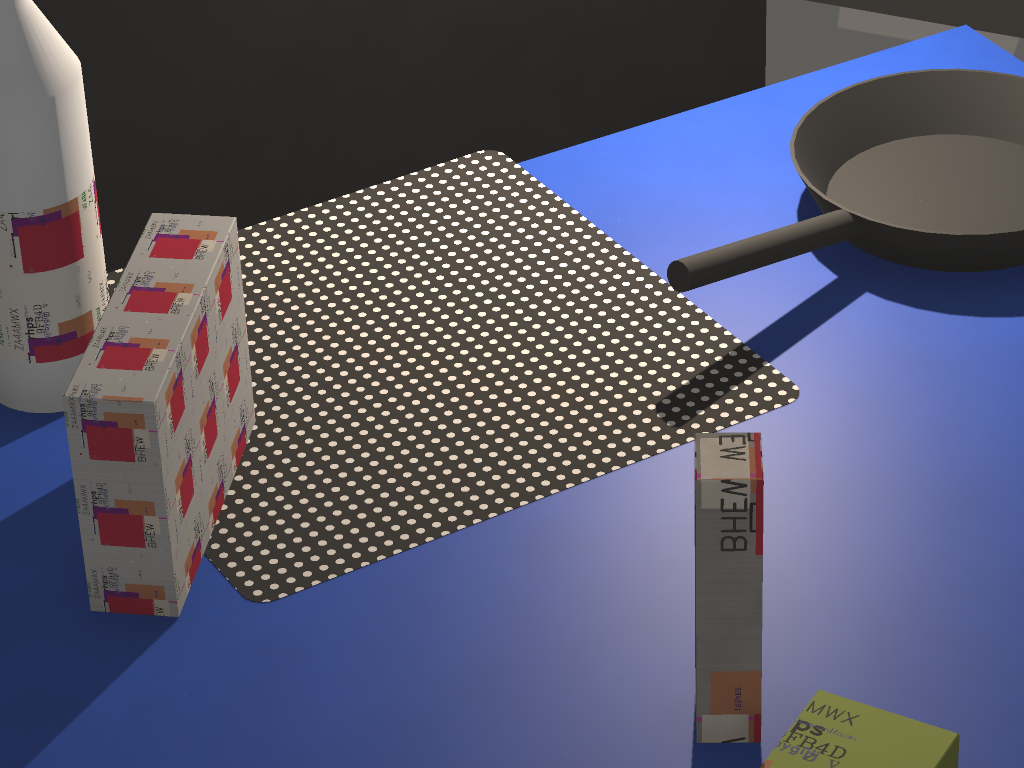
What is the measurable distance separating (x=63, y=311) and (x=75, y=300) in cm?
1.1

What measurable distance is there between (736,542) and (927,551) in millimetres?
262

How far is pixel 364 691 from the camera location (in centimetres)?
191.7

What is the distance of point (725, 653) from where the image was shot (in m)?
1.83

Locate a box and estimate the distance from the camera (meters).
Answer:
[161,414], 1.911 meters

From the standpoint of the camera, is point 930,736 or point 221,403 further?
point 221,403

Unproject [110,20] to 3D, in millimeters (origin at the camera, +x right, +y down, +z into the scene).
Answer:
(-315, -285, 2558)

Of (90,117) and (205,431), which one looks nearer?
(205,431)

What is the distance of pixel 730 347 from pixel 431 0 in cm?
61.2

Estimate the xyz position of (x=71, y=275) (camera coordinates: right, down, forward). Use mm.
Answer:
(-287, -71, 2123)

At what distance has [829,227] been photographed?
224.9cm

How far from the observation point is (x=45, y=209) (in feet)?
6.85

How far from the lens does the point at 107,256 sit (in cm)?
266.3

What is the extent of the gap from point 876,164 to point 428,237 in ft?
1.11

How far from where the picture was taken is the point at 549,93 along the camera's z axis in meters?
2.81

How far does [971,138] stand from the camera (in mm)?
2428

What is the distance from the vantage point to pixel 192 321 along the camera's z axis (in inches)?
77.61

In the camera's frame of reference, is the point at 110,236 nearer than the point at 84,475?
No
